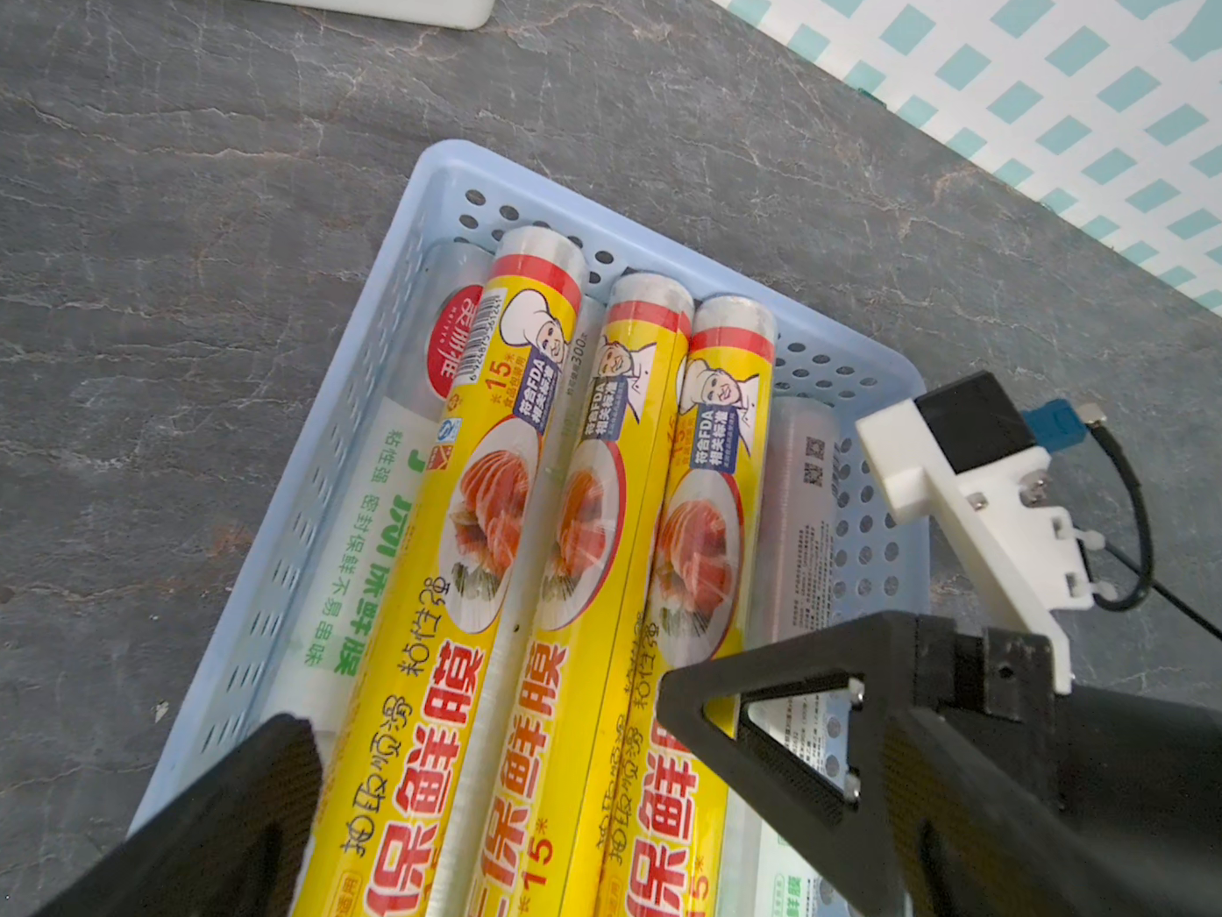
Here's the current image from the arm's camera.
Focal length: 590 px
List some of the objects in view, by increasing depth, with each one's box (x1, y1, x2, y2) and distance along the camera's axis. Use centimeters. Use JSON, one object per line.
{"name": "white cling film roll", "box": [262, 241, 492, 762], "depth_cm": 19.5}
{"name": "light blue plastic basket", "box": [132, 140, 929, 828], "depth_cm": 24.1}

